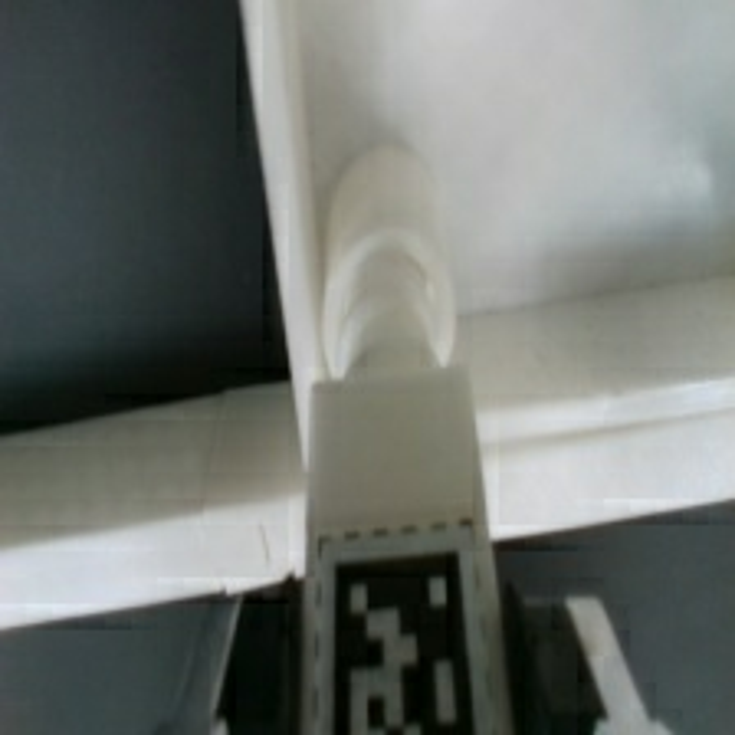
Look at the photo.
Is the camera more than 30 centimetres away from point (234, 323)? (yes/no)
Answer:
no
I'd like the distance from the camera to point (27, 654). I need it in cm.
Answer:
In camera coordinates, point (27, 654) has a depth of 22.3 centimetres.
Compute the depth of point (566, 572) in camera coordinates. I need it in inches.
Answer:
Relative to the camera, point (566, 572) sits at a depth of 8.3 inches.
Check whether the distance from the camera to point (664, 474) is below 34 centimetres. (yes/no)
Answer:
yes
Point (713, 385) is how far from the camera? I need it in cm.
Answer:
The camera sees point (713, 385) at a depth of 13.8 centimetres.
